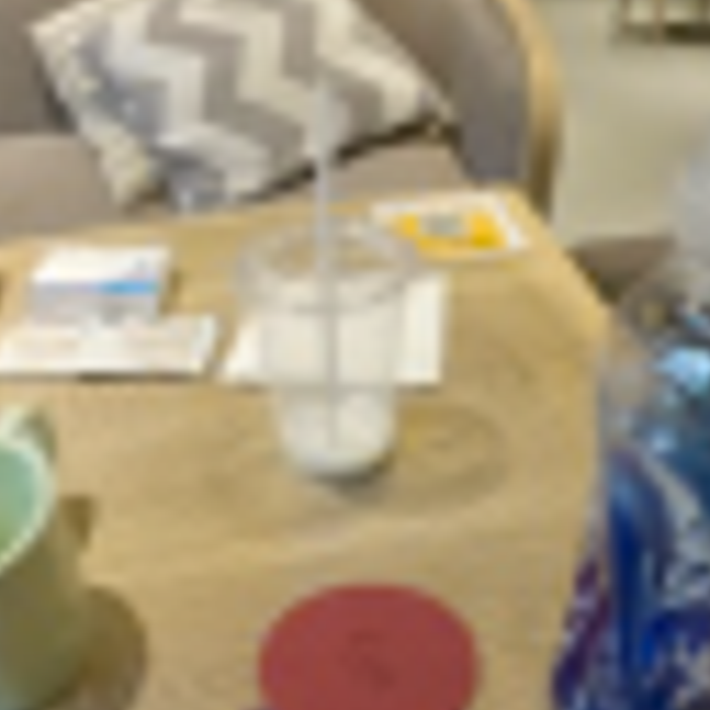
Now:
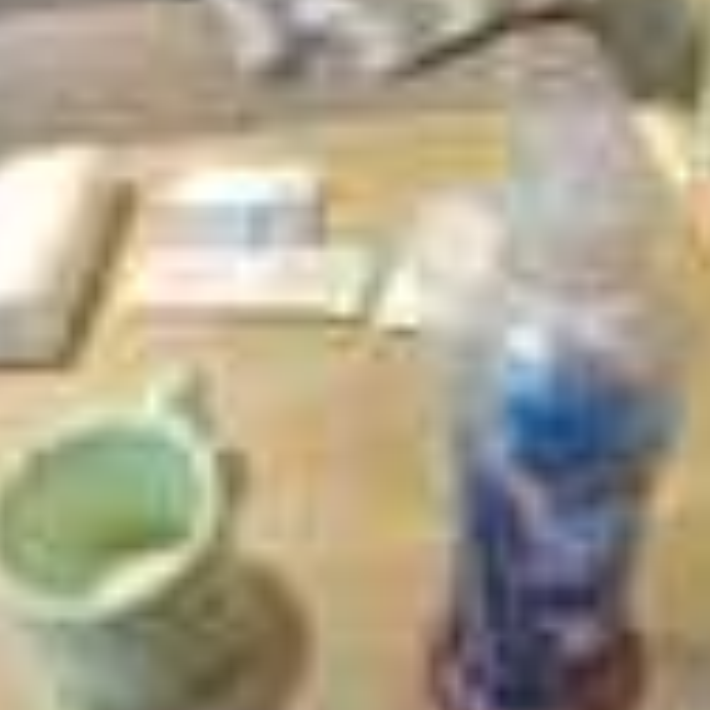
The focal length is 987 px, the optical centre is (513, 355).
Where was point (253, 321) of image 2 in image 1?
[105, 381]
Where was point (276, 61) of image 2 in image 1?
[145, 186]
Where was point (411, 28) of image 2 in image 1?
[274, 150]
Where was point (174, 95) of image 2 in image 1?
[49, 220]
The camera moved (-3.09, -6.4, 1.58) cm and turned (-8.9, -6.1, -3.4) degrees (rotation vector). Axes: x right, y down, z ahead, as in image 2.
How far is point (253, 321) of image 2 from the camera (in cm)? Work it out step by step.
Match in image 1: (105, 381)
Lens distortion: too large to triangulate
Depth by eye ≈ 55.4 cm
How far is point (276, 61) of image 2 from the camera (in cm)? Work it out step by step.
Match in image 1: (145, 186)
Lens distortion: too large to triangulate
Depth by eye ≈ 126.6 cm
